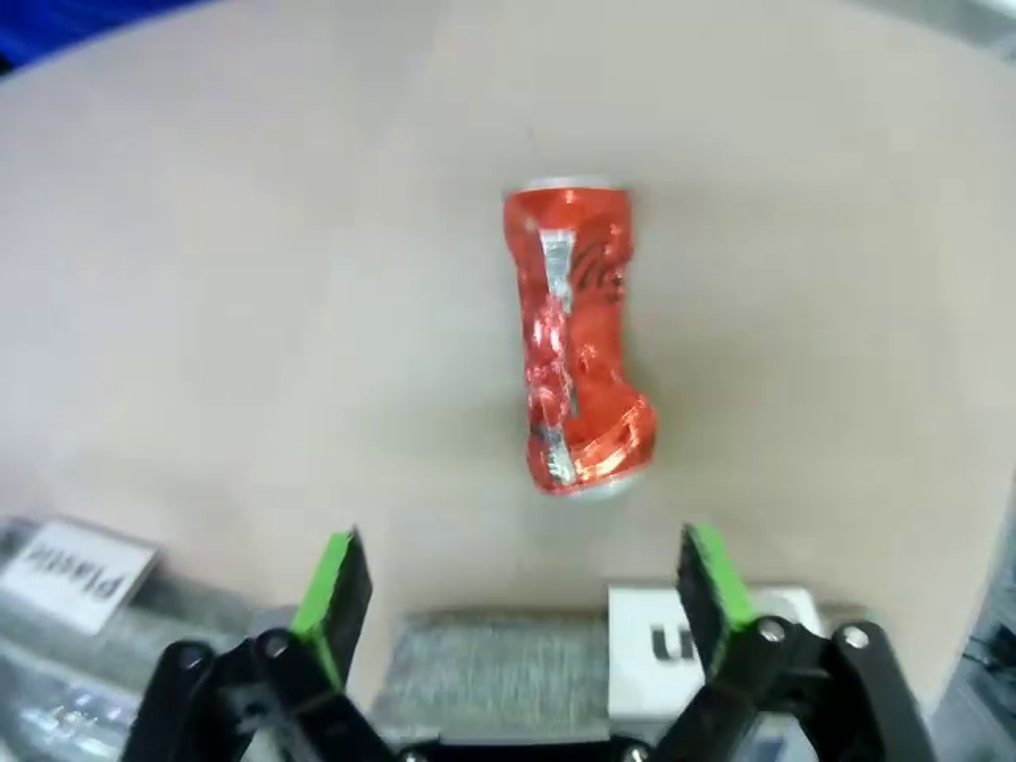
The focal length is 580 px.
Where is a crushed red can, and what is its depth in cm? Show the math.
Location: (575, 334)
Edge pixels: (567, 185), (597, 484)
Size in the image = sqrt((597 - 567)^2 + (484 - 185)^2) = 301 px
True size: about 11.7 cm
Distance from the camera = focal length * true size / size in the image = 580 * 11.7 / 301 = 22.5 cm
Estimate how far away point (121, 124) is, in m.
0.27
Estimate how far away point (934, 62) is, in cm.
21.2
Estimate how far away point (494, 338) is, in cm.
26.8
